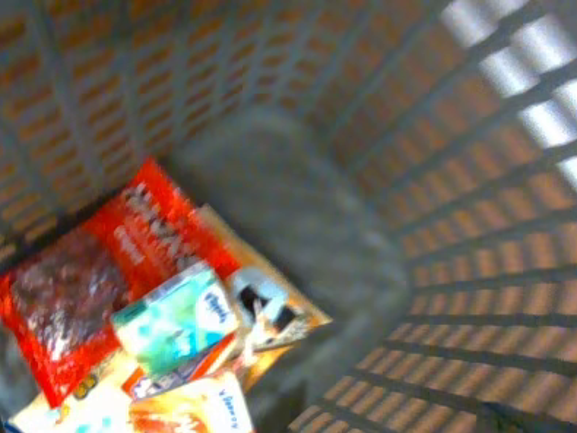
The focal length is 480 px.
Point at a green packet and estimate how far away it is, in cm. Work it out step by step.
Position in the image: (178, 321)
Edge pixels: (128, 352), (224, 291)
Apparent span = sqrt((224 - 128)^2 + (352 - 291)^2) = 114 px
Real span: about 7.6 cm
Depth = focal length * real span / apparent span = 480 * 7.6 / 114 = 32.0 cm
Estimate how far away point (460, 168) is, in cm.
31.3
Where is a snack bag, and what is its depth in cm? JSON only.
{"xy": [192, 423], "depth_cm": 33.2}
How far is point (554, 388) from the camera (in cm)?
22.9
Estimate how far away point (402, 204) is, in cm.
38.2
